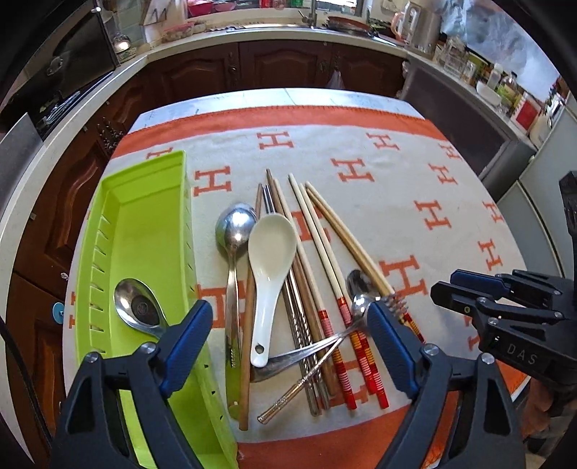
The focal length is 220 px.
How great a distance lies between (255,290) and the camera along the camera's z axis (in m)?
0.183

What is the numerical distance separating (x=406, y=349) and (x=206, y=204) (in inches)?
8.85

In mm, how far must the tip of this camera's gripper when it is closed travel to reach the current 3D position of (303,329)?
53

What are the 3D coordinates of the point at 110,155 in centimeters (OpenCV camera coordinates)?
(-44.8, -22.7, 39.5)

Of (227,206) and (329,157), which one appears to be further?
(329,157)

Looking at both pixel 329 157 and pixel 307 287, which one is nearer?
pixel 307 287

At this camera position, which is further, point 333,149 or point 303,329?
point 333,149

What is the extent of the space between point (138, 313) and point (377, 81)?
1.136 m

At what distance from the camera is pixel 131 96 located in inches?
17.97

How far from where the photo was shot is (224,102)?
361 millimetres

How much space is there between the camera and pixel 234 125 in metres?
0.307

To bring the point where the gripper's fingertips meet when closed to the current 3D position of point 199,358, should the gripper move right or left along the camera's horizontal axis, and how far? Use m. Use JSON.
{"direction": "left", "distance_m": 0.056}

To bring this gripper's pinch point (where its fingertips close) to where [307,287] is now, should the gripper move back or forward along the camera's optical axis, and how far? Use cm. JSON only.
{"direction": "forward", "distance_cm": 5.8}

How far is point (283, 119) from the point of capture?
0.319 meters

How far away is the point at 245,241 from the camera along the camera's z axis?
0.641 feet

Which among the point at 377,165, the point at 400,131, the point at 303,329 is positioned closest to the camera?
the point at 303,329

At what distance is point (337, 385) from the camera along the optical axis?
0.148 metres

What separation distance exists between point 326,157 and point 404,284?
185 mm

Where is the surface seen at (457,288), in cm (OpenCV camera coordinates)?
(12.5, 3.2, 12.4)

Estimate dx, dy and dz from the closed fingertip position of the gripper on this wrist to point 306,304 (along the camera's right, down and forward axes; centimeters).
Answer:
(1.6, 1.4, 4.8)

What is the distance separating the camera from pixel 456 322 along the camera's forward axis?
0.172m

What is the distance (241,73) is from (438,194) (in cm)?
81.0

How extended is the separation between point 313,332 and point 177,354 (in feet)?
0.392

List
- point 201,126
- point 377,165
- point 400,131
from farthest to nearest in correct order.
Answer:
1. point 400,131
2. point 201,126
3. point 377,165

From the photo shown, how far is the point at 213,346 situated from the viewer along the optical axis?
0.161 m

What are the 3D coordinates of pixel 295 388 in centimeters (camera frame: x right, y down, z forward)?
(0.6, 11.0, 14.4)
